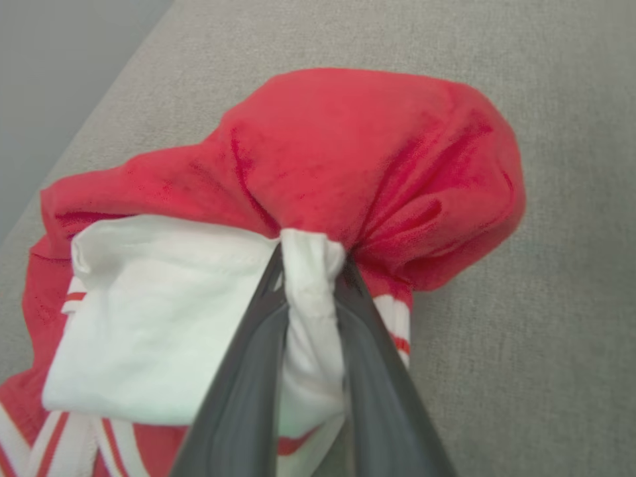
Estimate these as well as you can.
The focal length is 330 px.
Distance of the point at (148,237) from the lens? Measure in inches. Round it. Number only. 4
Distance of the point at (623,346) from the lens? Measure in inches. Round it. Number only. 6
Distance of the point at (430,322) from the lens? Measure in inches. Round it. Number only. 6
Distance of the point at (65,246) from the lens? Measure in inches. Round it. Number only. 5
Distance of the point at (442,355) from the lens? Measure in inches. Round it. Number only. 6
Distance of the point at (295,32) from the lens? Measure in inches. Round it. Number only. 11
